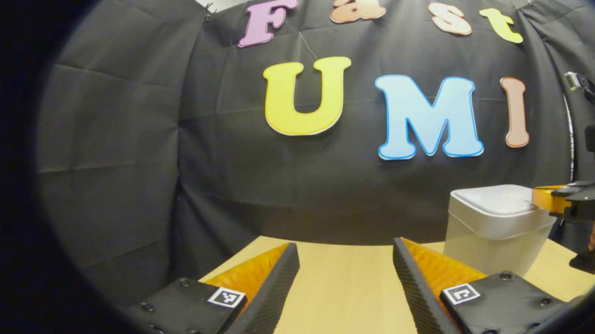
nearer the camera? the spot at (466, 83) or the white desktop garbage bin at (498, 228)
white desktop garbage bin at (498, 228)
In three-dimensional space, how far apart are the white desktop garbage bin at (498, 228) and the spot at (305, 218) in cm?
66.6
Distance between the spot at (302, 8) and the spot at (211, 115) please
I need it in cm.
74.2
